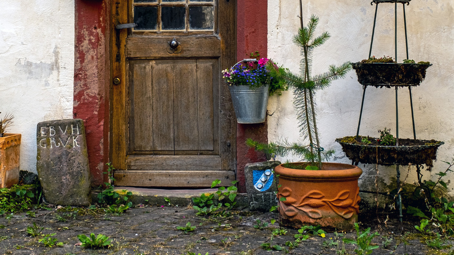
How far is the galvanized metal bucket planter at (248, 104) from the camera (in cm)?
520.3
